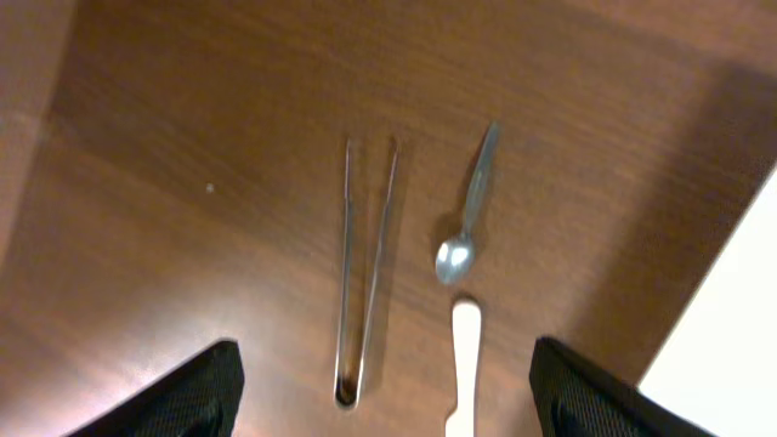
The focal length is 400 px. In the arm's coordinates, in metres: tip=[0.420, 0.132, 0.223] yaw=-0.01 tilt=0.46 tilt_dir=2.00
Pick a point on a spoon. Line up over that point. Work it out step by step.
Spoon: at (454, 261)
Where the gripper would land: (446, 251)
Error right in the picture ≈ 0.006 m
Error up in the picture ≈ -0.009 m
Picture right, in the arm's axes = (cos(yaw), sin(yaw)) = (cos(-0.01), sin(-0.01)) = (1.000, -0.010)
Picture up, in the arm's axes = (-sin(yaw), cos(yaw)) = (0.010, 1.000)
Move = error right × picture right + error up × picture up = 0.006 × (1.000, -0.010) + (-0.009) × (0.010, 1.000) = (0.006, -0.009) m
New position = tip + move = (0.420, 0.132) + (0.006, -0.009) = (0.426, 0.123) m
Distance to move = √(0.006² + (-0.009)²) = 0.011 m
Already lined up (within 0.02 m)? 0.011 < 0.02, so yes
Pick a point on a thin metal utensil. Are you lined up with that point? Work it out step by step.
Thin metal utensil: at (346, 389)
Where the gripper would land: (446, 251)
Error right in the picture ≈ -0.087 m
Error up in the picture ≈ -0.129 m
Picture right, in the arm's axes = (cos(yaw), sin(yaw)) = (cos(-0.01), sin(-0.01)) = (1.000, -0.010)
Picture up, in the arm's axes = (-sin(yaw), cos(yaw)) = (0.010, 1.000)
Move = error right × picture right + error up × picture up = -0.087 × (1.000, -0.010) + (-0.129) × (0.010, 1.000) = (-0.088, -0.128) m
New position = tip + move = (0.420, 0.132) + (-0.088, -0.128) = (0.332, 0.004) m
Distance to move = √((-0.088)² + (-0.128)²) = 0.155 m
Lined up (within 0.02 m)? 0.155 ≥ 0.02, so no
